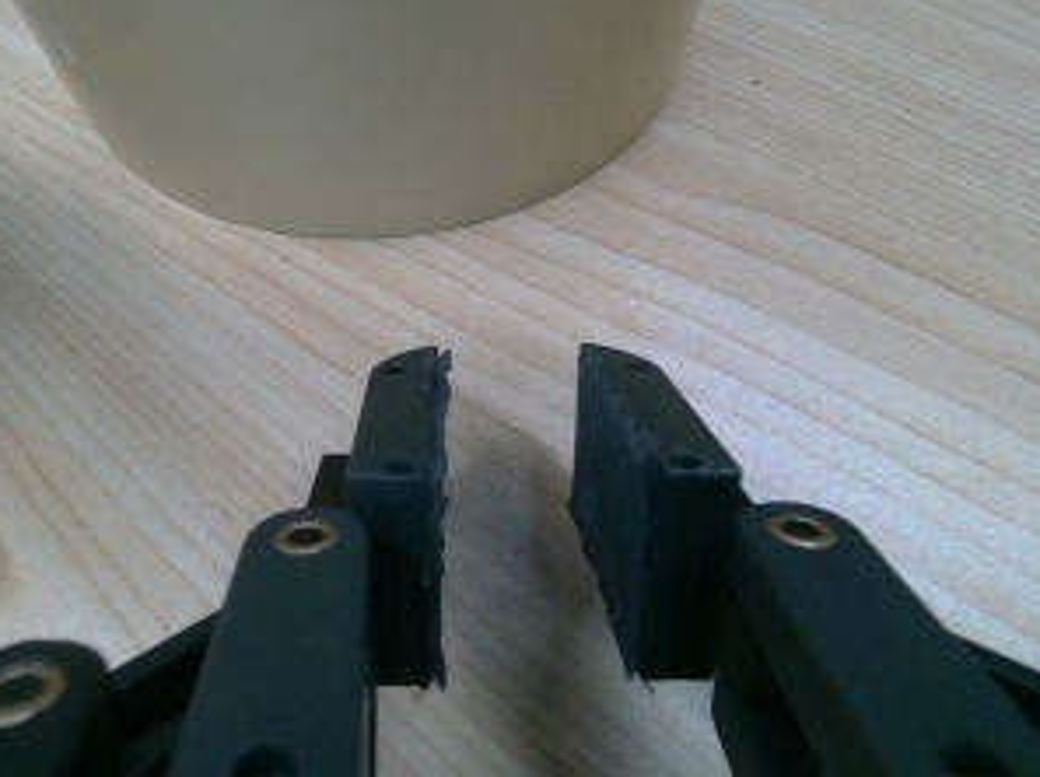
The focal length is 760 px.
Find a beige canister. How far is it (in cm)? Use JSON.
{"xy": [358, 85], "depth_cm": 11.0}
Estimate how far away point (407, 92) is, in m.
0.112
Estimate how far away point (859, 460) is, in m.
0.115
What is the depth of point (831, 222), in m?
0.140
